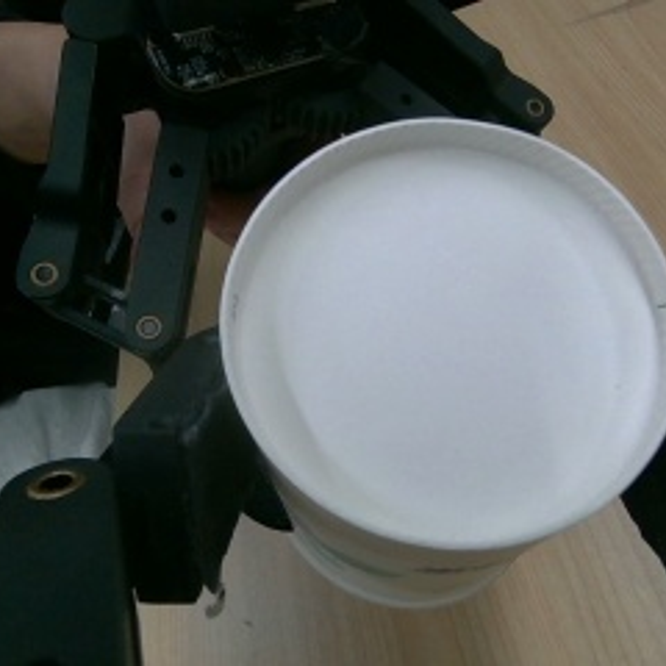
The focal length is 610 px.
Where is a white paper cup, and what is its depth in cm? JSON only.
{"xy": [456, 339], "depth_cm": 7.8}
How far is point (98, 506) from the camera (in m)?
0.063
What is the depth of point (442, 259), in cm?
8.1
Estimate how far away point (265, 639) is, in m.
0.209
